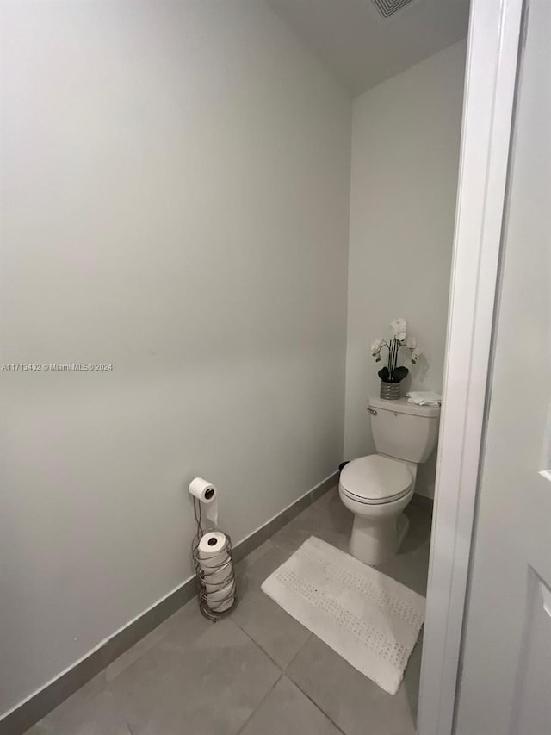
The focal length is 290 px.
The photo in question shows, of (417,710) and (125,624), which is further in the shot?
(125,624)

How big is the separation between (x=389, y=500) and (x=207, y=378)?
99 centimetres

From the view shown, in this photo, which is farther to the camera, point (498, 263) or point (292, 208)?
point (292, 208)

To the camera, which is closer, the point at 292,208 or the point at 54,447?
the point at 54,447

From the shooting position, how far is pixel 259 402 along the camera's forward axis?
4.91 ft

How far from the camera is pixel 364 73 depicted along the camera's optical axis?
5.35ft

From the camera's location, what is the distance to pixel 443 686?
762mm

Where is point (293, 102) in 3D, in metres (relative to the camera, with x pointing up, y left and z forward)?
(1.29, -0.09, 1.43)

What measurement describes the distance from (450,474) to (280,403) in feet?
3.30

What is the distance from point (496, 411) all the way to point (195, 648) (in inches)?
52.7

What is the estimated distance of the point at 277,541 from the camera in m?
1.62

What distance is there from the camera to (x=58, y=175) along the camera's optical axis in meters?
0.83

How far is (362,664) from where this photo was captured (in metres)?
1.04

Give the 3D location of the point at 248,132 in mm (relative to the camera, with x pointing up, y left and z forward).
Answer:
(1016, 117, 1265)

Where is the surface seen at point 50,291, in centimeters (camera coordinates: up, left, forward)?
(22, 65, 85)

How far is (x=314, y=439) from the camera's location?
75.1 inches

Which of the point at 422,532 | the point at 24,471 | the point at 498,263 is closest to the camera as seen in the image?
the point at 498,263

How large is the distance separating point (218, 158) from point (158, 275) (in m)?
0.55

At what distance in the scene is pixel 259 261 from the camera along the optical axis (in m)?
1.39

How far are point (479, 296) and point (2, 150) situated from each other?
1.20 meters

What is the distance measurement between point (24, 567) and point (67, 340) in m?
0.69

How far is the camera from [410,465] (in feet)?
5.41

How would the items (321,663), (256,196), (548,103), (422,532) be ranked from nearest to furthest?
(548,103)
(321,663)
(256,196)
(422,532)
